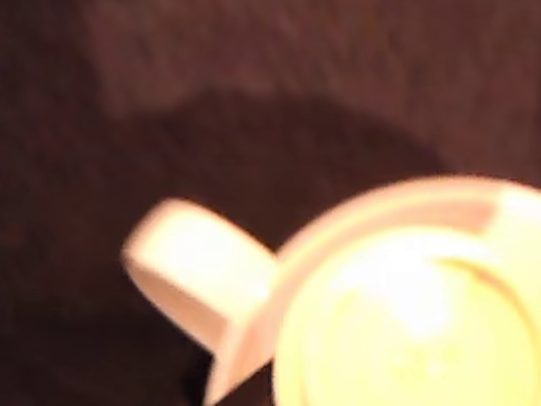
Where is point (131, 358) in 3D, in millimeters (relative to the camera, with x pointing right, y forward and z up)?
(-31, 218, -36)

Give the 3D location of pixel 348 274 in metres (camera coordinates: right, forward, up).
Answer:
(0.009, 0.108, -0.009)

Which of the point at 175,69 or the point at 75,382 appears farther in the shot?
the point at 175,69

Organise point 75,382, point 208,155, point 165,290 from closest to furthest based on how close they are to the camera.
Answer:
point 165,290 → point 75,382 → point 208,155

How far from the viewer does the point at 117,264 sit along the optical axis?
0.23 metres

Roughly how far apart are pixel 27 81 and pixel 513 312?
0.560 ft

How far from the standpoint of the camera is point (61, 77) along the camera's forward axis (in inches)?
9.62

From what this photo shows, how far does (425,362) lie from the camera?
0.341ft

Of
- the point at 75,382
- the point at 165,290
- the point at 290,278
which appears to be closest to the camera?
the point at 290,278

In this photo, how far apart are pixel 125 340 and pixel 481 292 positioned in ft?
0.42

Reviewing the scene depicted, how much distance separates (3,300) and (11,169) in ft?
0.11

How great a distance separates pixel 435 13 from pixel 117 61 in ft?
0.29

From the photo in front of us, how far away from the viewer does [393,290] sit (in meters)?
0.11

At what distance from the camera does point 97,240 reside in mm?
228

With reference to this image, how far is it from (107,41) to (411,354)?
16.7 centimetres

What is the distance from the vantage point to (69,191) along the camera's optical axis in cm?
23.3

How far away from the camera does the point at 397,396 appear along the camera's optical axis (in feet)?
0.34

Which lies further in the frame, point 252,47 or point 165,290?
point 252,47

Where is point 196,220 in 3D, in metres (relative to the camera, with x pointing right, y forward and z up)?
(-0.013, 0.163, -0.003)

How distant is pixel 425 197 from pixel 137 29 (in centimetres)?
12.4

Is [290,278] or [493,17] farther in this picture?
[493,17]

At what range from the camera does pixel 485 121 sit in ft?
0.78

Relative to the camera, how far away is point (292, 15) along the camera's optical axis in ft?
0.82
